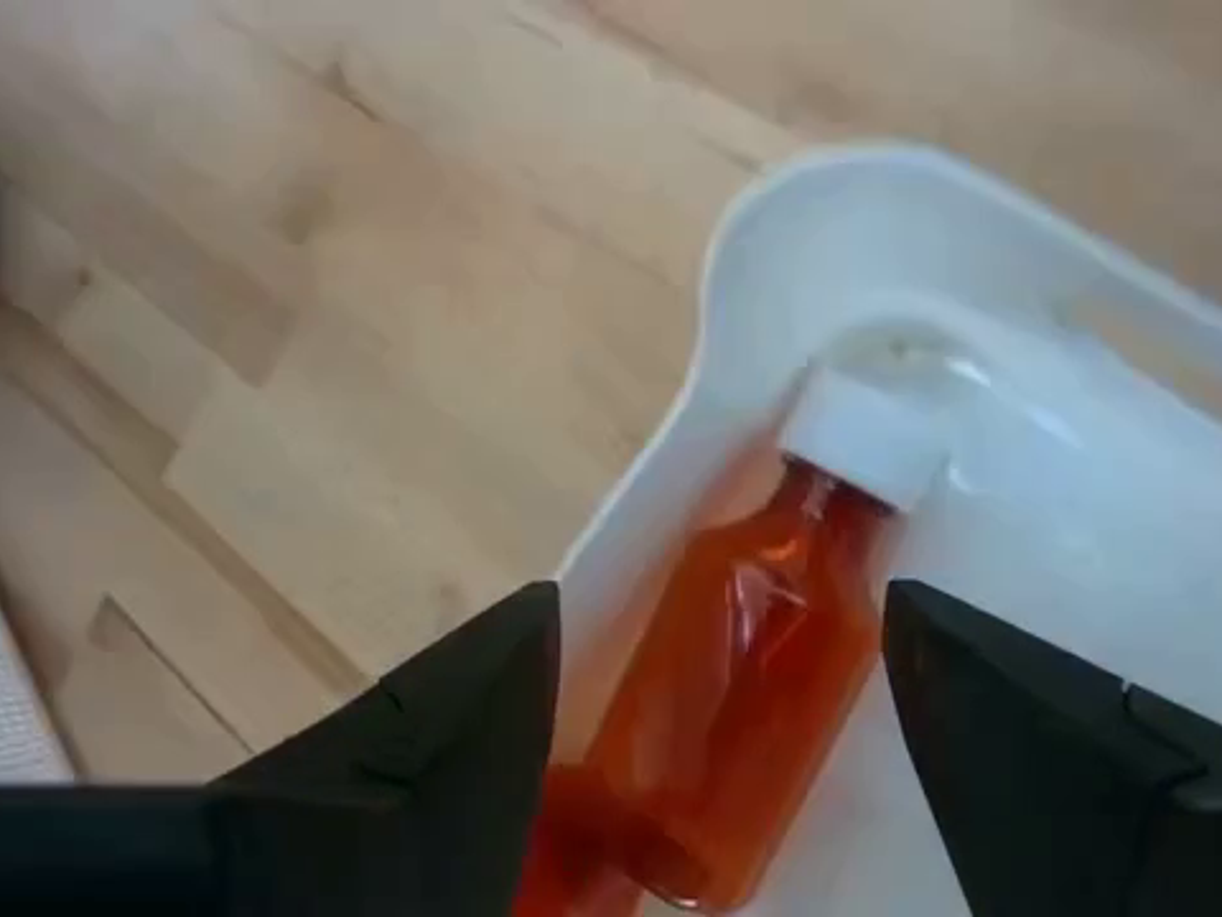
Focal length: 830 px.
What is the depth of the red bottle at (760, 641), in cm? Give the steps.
True size ≈ 4.3 cm
Opposite edges: (664, 589), (856, 694)
Size in pixels = √((856 - 664)² + (694 - 589)²) = 219 px
Depth = focal length · true size / size in pixels = 830 · 4.3 / 219 = 16.3 cm
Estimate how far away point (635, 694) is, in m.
0.167
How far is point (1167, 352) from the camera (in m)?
0.160
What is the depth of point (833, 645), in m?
0.158
